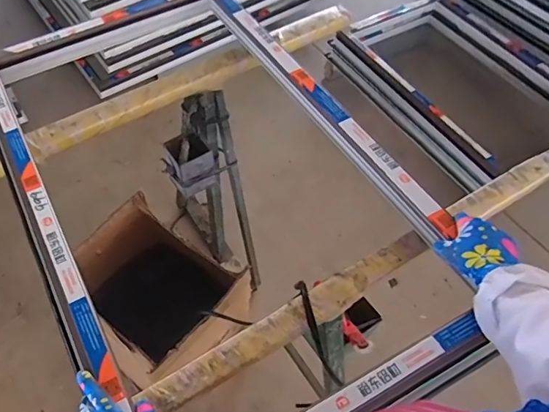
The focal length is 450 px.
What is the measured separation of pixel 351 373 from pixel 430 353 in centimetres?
101.1

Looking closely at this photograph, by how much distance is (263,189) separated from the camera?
1.88 m

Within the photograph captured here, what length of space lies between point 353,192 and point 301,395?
832 millimetres

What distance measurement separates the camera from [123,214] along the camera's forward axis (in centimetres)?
130.6

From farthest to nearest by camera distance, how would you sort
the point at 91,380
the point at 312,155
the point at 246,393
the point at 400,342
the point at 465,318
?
1. the point at 312,155
2. the point at 400,342
3. the point at 246,393
4. the point at 465,318
5. the point at 91,380

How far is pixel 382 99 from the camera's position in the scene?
214.1cm

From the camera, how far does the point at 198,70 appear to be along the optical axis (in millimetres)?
1029

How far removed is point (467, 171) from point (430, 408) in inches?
66.13

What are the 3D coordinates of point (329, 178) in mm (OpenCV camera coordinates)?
(207, -109, 1891)

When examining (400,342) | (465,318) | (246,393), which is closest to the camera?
(465,318)

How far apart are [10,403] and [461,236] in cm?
144.7

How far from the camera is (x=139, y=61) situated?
2132 millimetres

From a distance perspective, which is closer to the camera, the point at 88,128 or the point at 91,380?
the point at 91,380

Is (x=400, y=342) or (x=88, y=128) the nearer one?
(x=88, y=128)

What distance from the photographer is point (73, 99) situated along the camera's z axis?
6.924ft

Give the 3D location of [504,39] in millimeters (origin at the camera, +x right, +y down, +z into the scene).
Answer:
(1078, -789, 2379)

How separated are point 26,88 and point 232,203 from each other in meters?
1.33

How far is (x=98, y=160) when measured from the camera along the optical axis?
1945mm

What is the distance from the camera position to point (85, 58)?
2123 mm

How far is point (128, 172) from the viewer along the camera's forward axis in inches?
80.70

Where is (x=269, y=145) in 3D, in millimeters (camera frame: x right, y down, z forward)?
(-37, -252, 1932)

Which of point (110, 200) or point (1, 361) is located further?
point (110, 200)

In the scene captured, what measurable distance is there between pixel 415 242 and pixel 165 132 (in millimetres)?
1664
